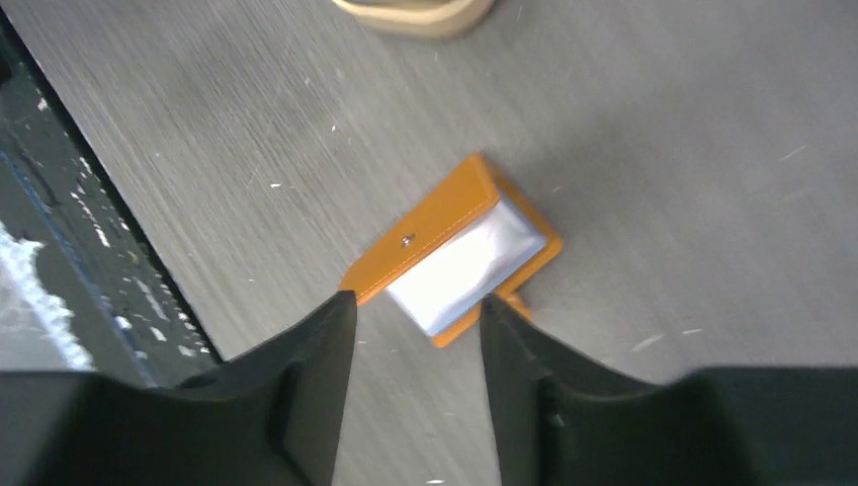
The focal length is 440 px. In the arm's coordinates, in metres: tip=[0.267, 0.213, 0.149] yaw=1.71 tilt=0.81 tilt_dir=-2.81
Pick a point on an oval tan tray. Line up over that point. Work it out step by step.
Oval tan tray: pixel (421, 19)
Going straight down, the gripper lands at: (453, 265)
Offset right in the picture ≈ -0.013 m
Offset up in the picture ≈ 0.127 m
Picture right, in the arm's axes = (cos(yaw), sin(yaw)) = (cos(1.71), sin(1.71)) = (-0.139, 0.990)
Picture up, in the arm's axes = (-sin(yaw), cos(yaw)) = (-0.990, -0.139)
Move = offset right * picture right + offset up * picture up = -0.013 * (-0.139, 0.990) + 0.127 * (-0.990, -0.139) = (-0.124, -0.031) m
Target = tip + move = (0.267, 0.213) + (-0.124, -0.031) = (0.143, 0.182) m
Length of the move = sqrt((-0.124)^2 + (-0.031)^2) = 0.128 m
Already lined up (within 0.02 m)? 0.128 >= 0.02, so no
